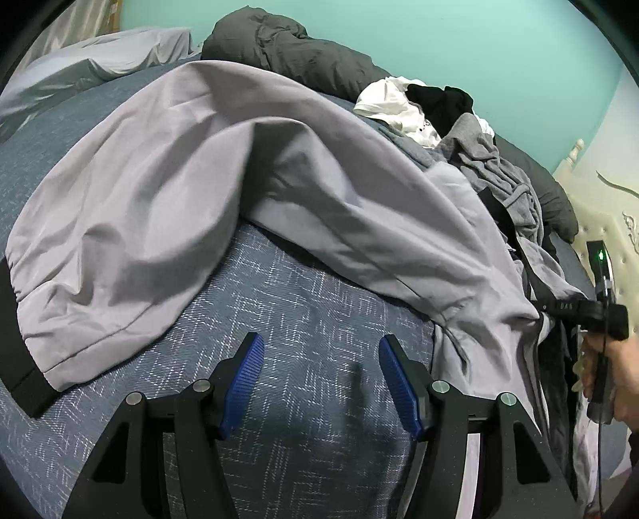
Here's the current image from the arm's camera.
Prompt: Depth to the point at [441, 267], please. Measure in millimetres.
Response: 166 millimetres

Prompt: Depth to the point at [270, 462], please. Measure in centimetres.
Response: 10.0 centimetres

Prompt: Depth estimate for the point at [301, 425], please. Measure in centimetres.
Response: 11.9 centimetres

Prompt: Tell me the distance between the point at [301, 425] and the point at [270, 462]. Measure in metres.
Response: 0.029 metres

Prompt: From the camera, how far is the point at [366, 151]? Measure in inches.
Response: 5.6 inches

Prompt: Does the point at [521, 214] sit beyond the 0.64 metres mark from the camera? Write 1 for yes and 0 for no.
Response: 0

